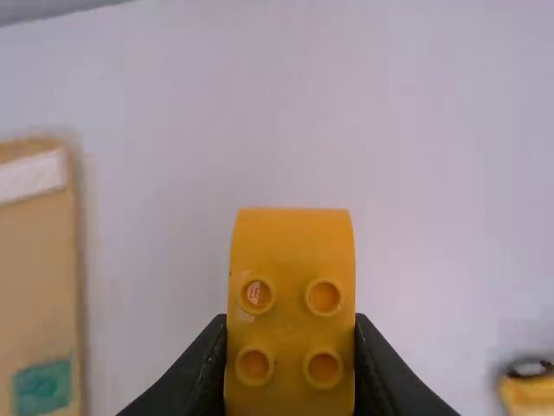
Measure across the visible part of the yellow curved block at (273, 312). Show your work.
Actual span ≈ 3.2 cm
Endpoints: (228, 312), (354, 313)
Span in the image = sqrt((354 - 228)^2 + (313 - 312)^2) = 126 px
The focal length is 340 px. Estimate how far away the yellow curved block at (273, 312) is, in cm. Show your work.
Depth = focal length * actual span / span in the image = 340 * 3.2 / 126 = 8.6 cm
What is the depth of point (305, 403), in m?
0.08
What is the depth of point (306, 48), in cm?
29.6
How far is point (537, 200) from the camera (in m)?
0.26
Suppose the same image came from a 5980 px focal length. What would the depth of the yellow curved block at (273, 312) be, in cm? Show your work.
Depth = focal length * actual span / span in the image = 5980 * 3.2 / 126 = 151.9 cm
